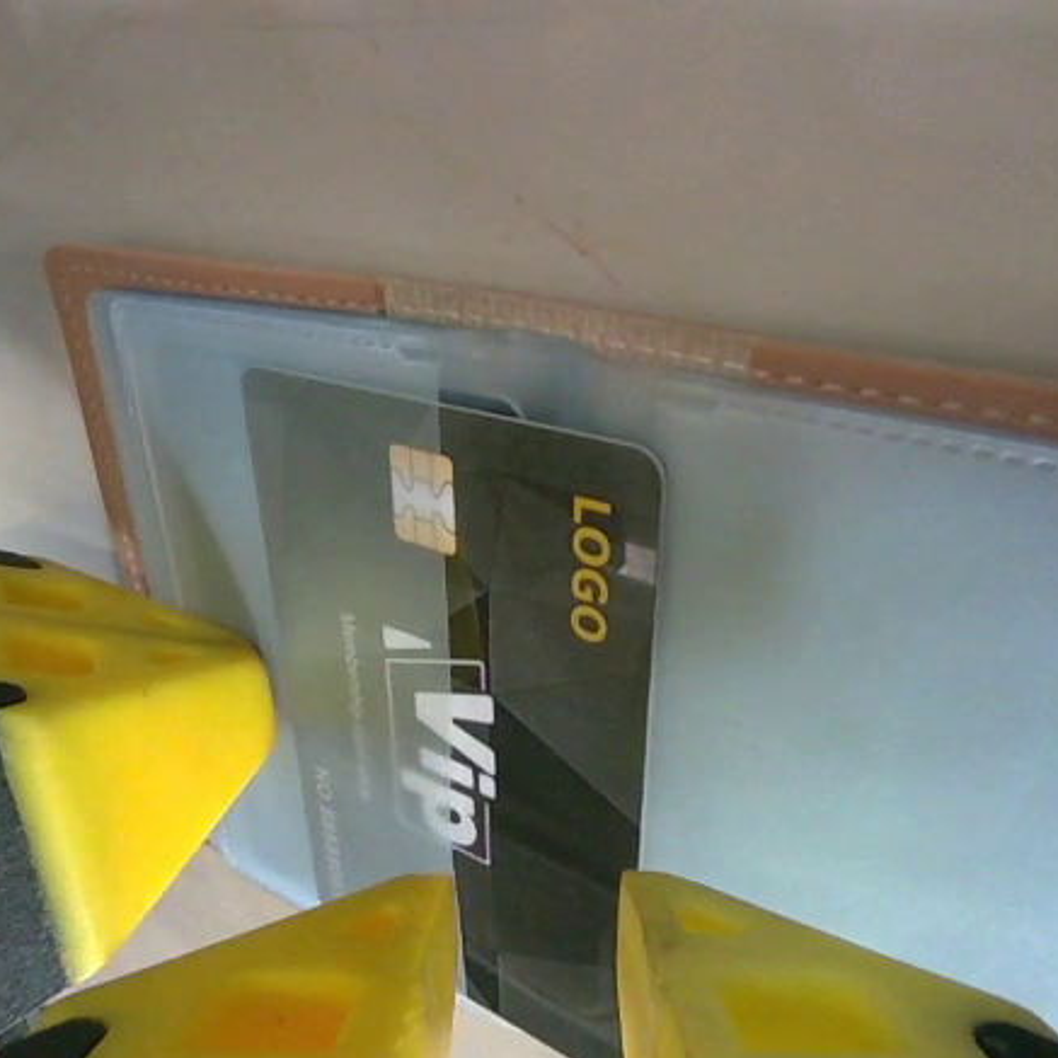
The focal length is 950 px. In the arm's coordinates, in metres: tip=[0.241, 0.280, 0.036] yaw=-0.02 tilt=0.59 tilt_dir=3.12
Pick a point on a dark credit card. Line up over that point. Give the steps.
Dark credit card: pixel (531, 654)
Where the gripper would land: (612, 838)
Gap right in the image ≈ -0.011 m
Gap up in the image ≈ 0.020 m
Image right, in the arm's axes = (cos(yaw), sin(yaw)) = (cos(-0.02), sin(-0.02)) = (1.000, -0.020)
Image up, in the arm's axes = (-sin(yaw), cos(yaw)) = (0.020, 1.000)
Move = gap right × image right + gap up × image up = -0.011 × (1.000, -0.020) + 0.020 × (0.020, 1.000) = (-0.011, 0.020) m
Goal = tip + move = (0.241, 0.280) + (-0.011, 0.020) = (0.230, 0.300) m
Length of the move = √((-0.011)² + 0.020²) = 0.023 m
Lined up before the move (within 0.02 m)? 0.023 ≥ 0.02, so no
